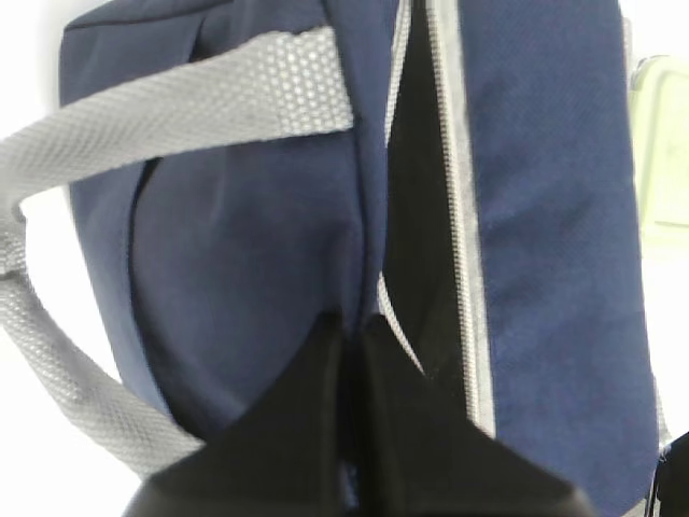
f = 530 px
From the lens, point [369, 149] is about 10.7 centimeters away.
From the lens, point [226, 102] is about 10.9 centimeters away.
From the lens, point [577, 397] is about 15.9 centimeters away.
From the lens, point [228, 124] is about 11.1 centimeters away.
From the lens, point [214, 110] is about 11.0 centimeters away.
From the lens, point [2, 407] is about 27.4 centimeters away.
